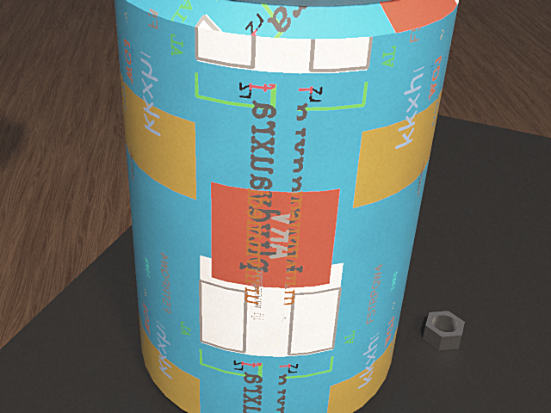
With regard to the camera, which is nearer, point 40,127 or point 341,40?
point 341,40

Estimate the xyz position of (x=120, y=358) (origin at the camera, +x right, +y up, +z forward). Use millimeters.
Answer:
(-53, -52, 241)

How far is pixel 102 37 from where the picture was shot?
184.8 cm

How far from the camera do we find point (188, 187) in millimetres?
170

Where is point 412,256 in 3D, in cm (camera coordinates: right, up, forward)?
(5.7, -2.1, 29.7)

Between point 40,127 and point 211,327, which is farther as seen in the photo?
point 40,127

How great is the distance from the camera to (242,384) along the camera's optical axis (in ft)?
0.654

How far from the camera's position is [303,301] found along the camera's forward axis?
183 millimetres

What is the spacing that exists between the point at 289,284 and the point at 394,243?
3.2 cm

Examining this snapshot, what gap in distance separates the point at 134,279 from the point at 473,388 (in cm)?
13.1

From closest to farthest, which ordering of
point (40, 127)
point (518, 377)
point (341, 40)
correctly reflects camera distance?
point (341, 40)
point (518, 377)
point (40, 127)

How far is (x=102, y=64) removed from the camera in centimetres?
169.3

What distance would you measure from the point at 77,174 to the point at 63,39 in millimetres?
697

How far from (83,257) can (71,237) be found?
57 mm

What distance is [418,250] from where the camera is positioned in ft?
0.987

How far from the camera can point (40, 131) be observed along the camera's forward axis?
55.00 inches

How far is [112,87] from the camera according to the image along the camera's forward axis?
158.8cm
